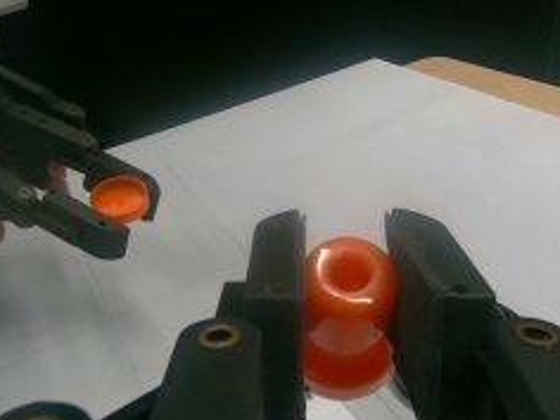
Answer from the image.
Question: Tell me if pixel <480, 188> is beyond 15 centimetres from the camera.
Answer: Yes.

Question: How far away does pixel <473, 160> sit from the point where this was shot?
Answer: Somewhere near 39 centimetres.

Question: Is pixel <257, 1> nearer the camera than pixel <404, 395>, or is it the reverse?
Answer: Pixel <404, 395>, I think.

Question: Guess how far pixel <105, 361> is from the lens.
Answer: Roughly 28 centimetres from the viewpoint.

Question: How far is pixel <226, 269> from where the picture was taken?
Answer: 33 centimetres.

Question: please estimate depth for pixel <55, 112>
Answer: 27 centimetres, roughly.

Question: How far apart, point to point, are pixel <480, 188> and pixel <473, 160>?
Answer: roughly 4 centimetres

